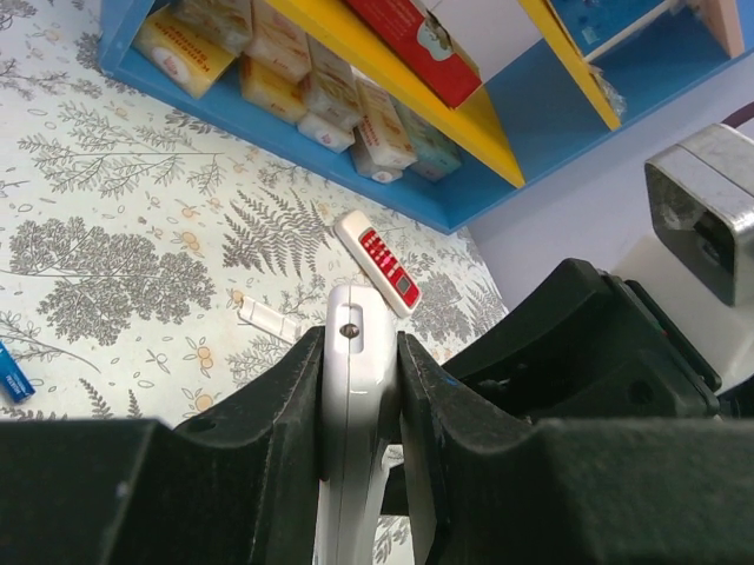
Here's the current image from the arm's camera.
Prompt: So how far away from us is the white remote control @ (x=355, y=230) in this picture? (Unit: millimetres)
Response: About 516 mm.

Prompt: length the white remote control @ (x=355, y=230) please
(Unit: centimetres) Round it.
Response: I'd put the white remote control @ (x=355, y=230) at 13 cm.

